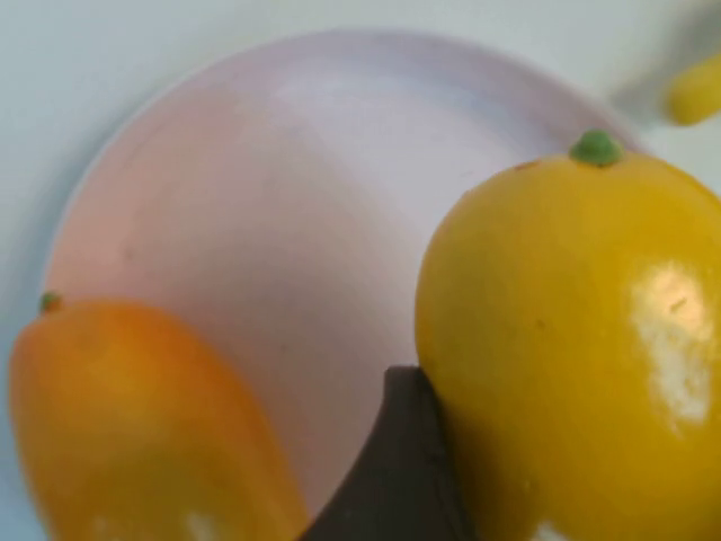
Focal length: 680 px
[request] What's the camera's distance to the surface at column 429, row 148 (m)? Answer in JSON.
[reply] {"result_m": 0.191}
[request] The surface at column 451, row 90 closer than the surface at column 96, row 504? Answer in JSON.
[reply] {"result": false}
[request] Estimate how far from the lens the surface at column 603, row 398 is. Give it in m. Answer in JSON.
[reply] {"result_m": 0.082}
[request] In this picture, how far from the camera is the surface at column 344, row 269 (m)? Answer in JSON.
[reply] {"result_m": 0.198}
[request] I'm wondering how far the surface at column 429, row 148 is from the surface at column 451, row 90. Give it in m. Answer in JSON.
[reply] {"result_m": 0.016}
[request] From where the camera is, is the surface at column 161, row 130 the more distant one compared to the surface at column 53, row 406? Answer in JSON.
[reply] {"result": true}
